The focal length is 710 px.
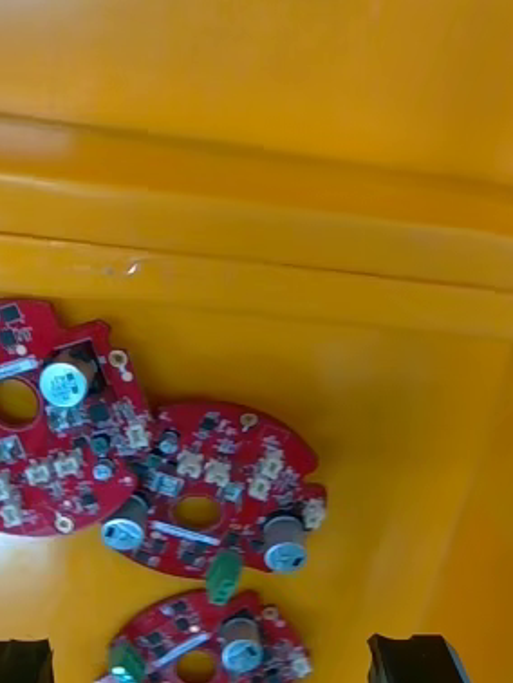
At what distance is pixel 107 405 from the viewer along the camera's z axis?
0.807ft

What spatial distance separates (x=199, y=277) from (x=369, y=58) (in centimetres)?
10.3

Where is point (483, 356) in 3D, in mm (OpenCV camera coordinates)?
(88, 6, 282)

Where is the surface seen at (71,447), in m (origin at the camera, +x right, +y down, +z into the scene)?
(-0.066, 0.038, 0.252)

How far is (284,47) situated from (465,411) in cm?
15.8

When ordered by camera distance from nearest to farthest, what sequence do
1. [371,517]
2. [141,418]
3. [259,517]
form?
[141,418]
[259,517]
[371,517]

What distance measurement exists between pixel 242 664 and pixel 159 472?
9.5 cm

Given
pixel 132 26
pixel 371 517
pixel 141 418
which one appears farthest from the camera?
pixel 371 517

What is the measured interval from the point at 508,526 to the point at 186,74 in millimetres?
213

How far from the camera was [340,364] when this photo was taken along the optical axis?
272mm

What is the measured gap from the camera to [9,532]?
0.265 meters

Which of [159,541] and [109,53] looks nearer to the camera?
[109,53]

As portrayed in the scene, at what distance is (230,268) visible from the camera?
0.594 ft

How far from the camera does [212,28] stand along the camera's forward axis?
0.217 m

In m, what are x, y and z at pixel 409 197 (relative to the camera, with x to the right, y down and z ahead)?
(0.049, -0.047, 0.233)

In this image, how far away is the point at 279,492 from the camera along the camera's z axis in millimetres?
279

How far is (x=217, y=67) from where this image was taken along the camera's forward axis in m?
0.222

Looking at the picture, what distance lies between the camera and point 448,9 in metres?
0.227

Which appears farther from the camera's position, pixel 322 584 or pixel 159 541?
pixel 322 584

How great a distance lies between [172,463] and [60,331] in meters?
0.068

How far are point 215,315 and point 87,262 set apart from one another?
3.34 inches

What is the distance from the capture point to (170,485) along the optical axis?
0.273m

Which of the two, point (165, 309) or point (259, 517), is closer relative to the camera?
point (165, 309)
